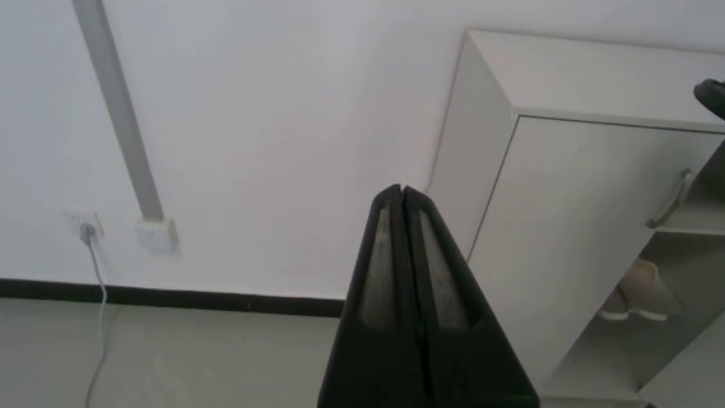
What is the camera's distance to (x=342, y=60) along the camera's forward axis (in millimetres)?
627

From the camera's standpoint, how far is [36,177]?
76.3 centimetres

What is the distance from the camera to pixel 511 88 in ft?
1.386

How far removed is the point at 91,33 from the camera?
1.940ft

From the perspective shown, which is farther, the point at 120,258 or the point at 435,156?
the point at 120,258

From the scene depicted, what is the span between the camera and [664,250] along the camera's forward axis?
2.511 ft

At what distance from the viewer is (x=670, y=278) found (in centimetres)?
74.3

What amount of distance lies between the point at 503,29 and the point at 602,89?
0.678 ft

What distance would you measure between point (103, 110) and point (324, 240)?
440 mm

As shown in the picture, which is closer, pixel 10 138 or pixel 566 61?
pixel 566 61

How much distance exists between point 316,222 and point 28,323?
2.322 feet

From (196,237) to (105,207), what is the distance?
0.176 m

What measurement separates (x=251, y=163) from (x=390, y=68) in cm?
29.0

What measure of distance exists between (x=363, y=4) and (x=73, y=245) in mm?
759

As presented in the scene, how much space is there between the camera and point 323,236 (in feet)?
2.751

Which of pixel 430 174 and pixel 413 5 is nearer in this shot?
pixel 413 5

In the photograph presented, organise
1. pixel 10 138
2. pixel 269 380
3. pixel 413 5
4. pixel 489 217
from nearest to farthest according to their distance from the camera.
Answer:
pixel 489 217 → pixel 413 5 → pixel 10 138 → pixel 269 380

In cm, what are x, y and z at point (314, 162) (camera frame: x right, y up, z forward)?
(-8.6, 7.2, 73.2)

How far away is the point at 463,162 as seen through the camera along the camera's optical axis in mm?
554

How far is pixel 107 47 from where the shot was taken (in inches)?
23.92

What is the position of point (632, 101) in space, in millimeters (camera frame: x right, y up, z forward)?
(280, 106, 429)

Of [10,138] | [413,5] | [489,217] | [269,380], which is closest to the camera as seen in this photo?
[489,217]

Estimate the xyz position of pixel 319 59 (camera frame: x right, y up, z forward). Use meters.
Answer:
(-0.065, 0.215, 0.626)
